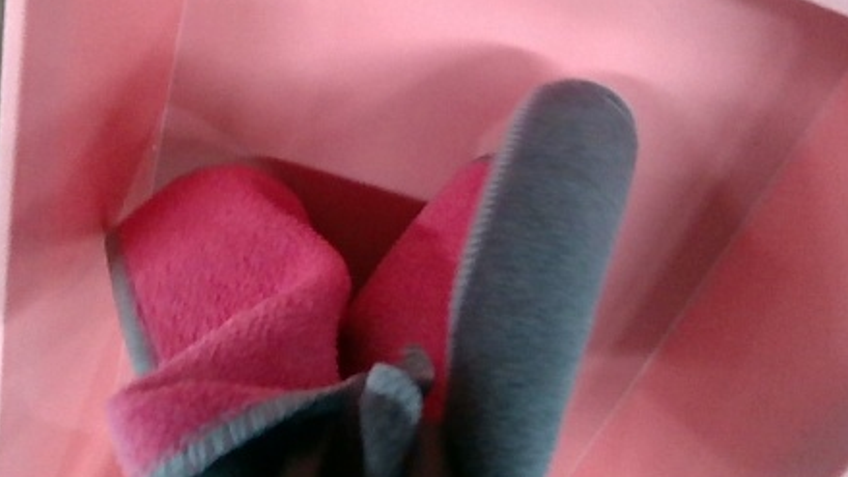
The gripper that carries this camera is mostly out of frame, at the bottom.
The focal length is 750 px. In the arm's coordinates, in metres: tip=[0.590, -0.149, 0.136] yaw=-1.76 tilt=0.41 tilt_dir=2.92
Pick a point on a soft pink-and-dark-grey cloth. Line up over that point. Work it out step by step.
Soft pink-and-dark-grey cloth: at (383, 331)
Going straight down, the gripper lands at: (376, 468)
Gap right in the image ≈ -0.002 m
Gap up in the image ≈ -0.007 m (measured in the arm's xy plane; from this camera angle, the point appears above the landing spot)
Image right, in the arm's axes = (cos(yaw), sin(yaw)) = (cos(-1.76), sin(-1.76)) = (-0.188, -0.982)
Image up, in the arm's axes = (-sin(yaw), cos(yaw)) = (0.982, -0.188)
Move = gap right × image right + gap up × image up = -0.002 × (-0.188, -0.982) + (-0.007) × (0.982, -0.188) = (-0.006, 0.003) m
Target = tip + move = (0.590, -0.149) + (-0.006, 0.003) = (0.584, -0.146) m
Distance to move = √((-0.006)² + 0.003²) = 0.007 m
Already lined up (within 0.02 m)? 0.007 < 0.02, so yes
